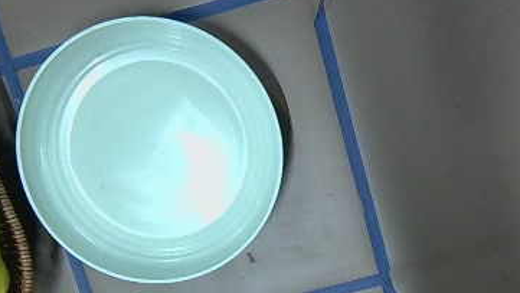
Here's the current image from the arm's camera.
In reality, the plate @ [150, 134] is 7.6 inches wide.
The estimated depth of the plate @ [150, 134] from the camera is 20.1 inches.
